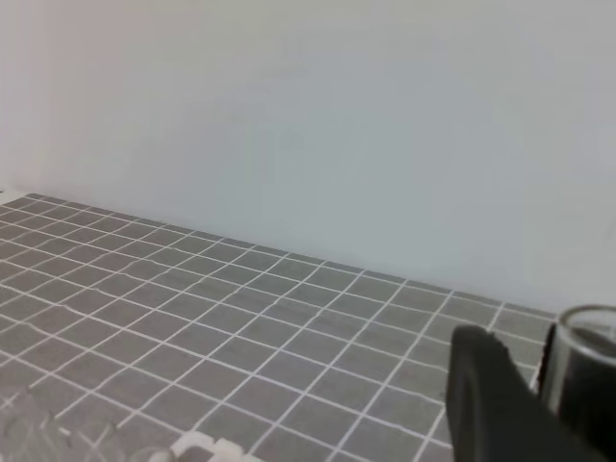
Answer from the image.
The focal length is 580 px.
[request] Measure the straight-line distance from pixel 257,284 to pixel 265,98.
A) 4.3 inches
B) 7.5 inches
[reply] B
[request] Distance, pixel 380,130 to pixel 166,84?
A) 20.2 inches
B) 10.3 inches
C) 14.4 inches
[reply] B
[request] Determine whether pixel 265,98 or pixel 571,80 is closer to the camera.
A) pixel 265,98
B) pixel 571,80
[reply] B
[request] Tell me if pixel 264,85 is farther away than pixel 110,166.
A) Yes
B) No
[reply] B
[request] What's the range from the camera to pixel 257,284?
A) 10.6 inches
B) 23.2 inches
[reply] B
